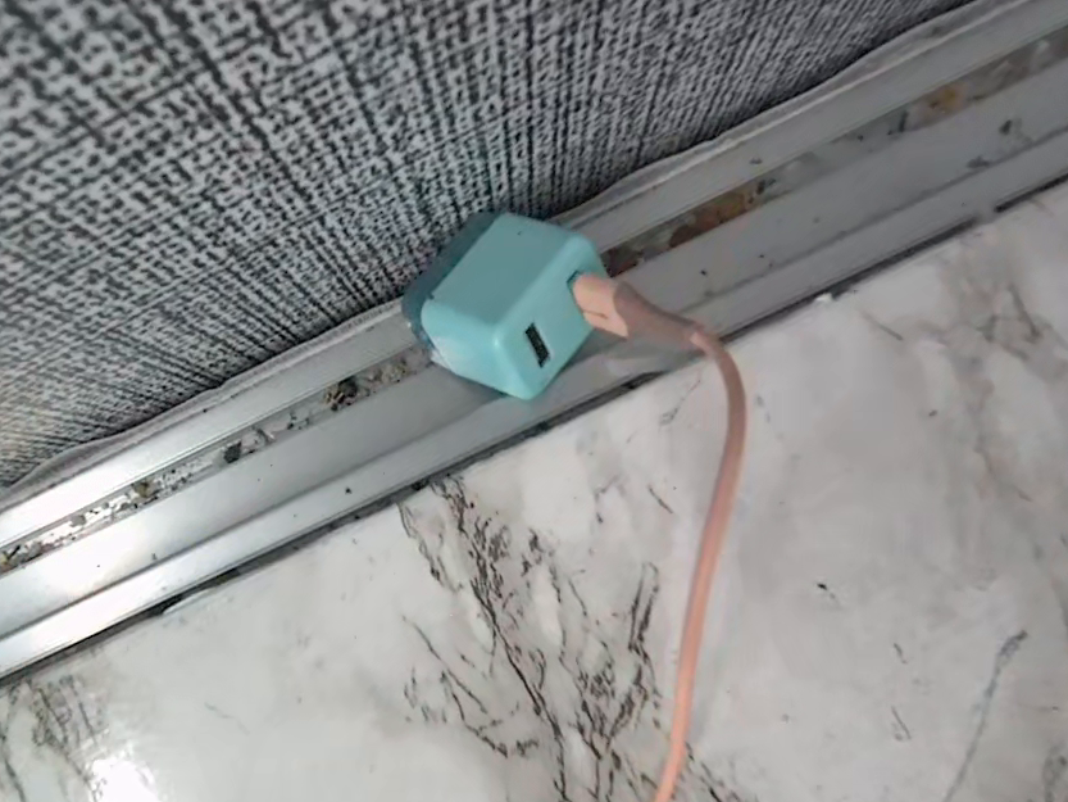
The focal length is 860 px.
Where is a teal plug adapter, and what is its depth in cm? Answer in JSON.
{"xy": [509, 304], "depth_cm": 21.5}
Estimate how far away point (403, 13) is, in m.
0.143
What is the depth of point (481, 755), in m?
0.215
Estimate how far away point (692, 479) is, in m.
0.211
